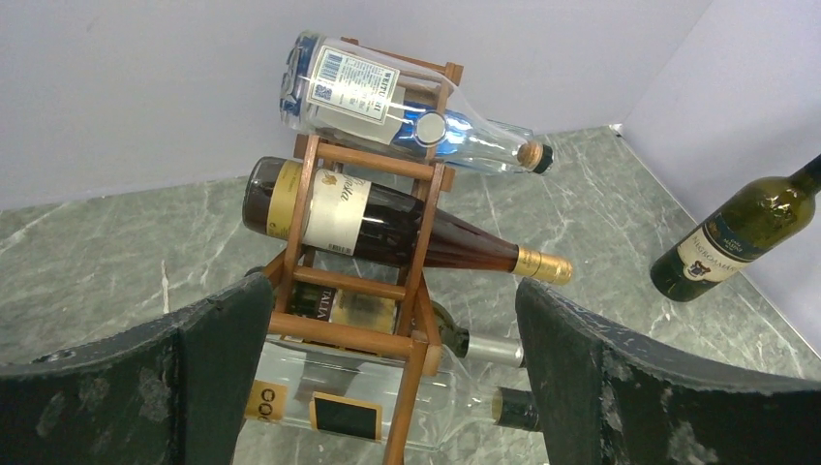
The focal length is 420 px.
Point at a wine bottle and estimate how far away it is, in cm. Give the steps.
Pixel: (768, 212)
Opposite edges: (726, 203), (761, 255)
Size in the image = √((761 − 726)² + (255 − 203)²) = 63 px
Actual size ≈ 7.5 cm
Distance from the camera = focal length × actual size / size in the image = 420 × 7.5 / 63 = 50.0 cm
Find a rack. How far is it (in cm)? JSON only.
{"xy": [414, 346], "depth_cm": 24.6}
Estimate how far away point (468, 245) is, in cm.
40.0
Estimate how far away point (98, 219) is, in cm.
51.2
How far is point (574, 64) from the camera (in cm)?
68.6
